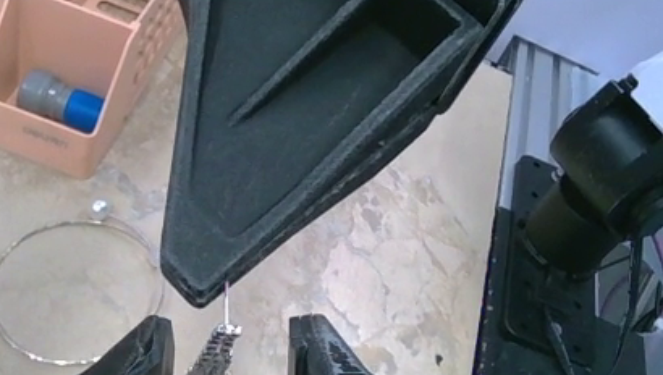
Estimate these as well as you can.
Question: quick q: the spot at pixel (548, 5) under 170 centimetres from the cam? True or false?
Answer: true

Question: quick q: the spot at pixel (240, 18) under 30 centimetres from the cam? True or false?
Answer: true

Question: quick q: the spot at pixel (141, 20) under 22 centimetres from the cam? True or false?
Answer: false

